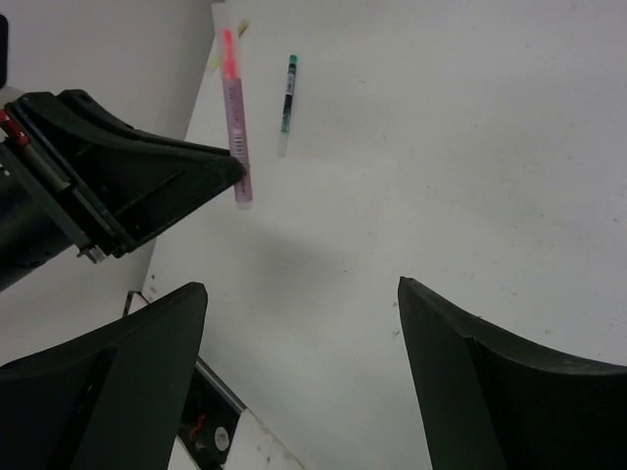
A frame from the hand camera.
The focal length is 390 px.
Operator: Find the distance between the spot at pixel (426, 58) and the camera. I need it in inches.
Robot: Around 15.1 in
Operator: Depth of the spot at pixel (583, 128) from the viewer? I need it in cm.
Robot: Around 28.2 cm
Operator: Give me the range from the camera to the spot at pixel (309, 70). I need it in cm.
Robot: Around 50.7 cm
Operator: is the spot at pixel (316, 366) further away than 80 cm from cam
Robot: No
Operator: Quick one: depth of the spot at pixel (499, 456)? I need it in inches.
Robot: Around 2.8 in
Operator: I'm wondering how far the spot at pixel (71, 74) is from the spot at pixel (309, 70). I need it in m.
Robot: Around 0.419 m
